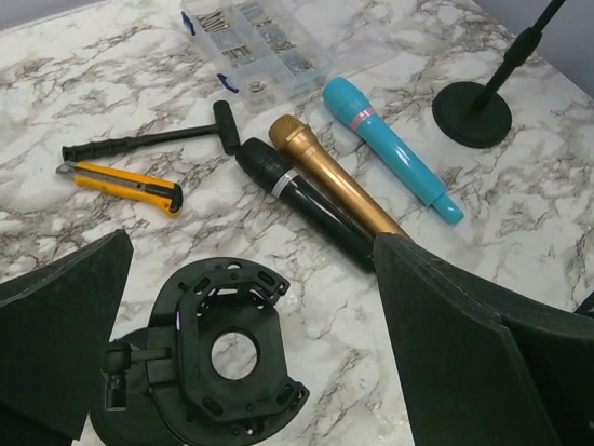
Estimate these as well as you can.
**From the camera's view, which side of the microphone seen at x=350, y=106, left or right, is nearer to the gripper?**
Left.

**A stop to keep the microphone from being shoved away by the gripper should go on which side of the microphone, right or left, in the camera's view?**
Right.

